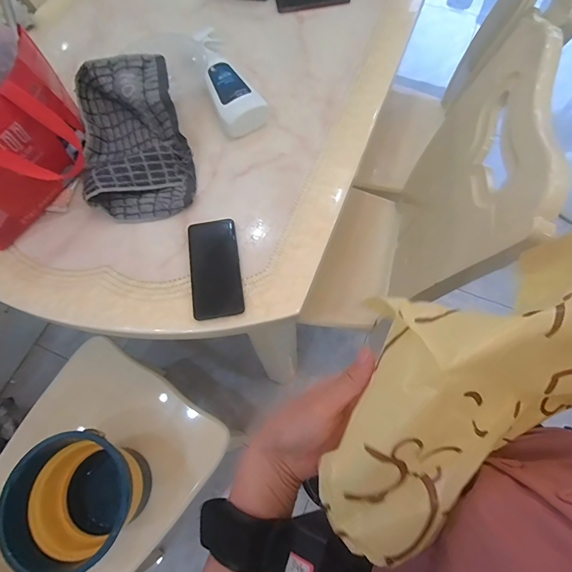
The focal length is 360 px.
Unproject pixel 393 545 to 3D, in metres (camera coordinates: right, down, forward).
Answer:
(0.067, 0.162, 0.227)

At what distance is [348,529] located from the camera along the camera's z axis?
0.735 ft

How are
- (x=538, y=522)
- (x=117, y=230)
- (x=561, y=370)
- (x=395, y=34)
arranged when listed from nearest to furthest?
1. (x=538, y=522)
2. (x=561, y=370)
3. (x=117, y=230)
4. (x=395, y=34)

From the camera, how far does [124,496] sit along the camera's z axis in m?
0.62

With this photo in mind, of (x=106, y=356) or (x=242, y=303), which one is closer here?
(x=242, y=303)

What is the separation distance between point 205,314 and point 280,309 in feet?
0.37

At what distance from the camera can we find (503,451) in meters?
0.28

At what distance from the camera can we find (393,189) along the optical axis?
1.08m

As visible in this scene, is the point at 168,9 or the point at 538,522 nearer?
the point at 538,522

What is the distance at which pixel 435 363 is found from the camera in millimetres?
192

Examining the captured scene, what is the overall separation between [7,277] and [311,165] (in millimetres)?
546

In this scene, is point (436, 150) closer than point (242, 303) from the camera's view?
No

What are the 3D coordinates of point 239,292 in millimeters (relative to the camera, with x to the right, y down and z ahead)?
(-72, 10, 562)

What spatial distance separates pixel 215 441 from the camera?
83.7 cm

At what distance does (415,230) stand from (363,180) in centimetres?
27.9

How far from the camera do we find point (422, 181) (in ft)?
3.28

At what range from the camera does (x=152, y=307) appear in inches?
22.13

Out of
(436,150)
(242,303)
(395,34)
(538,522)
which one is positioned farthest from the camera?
(436,150)

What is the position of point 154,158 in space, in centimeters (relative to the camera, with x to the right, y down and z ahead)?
(-22.8, -22.1, 63.2)

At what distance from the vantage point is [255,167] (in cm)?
66.5

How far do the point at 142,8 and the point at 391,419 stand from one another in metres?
1.05

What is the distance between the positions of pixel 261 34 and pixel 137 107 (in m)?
0.36

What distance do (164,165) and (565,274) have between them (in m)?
0.59
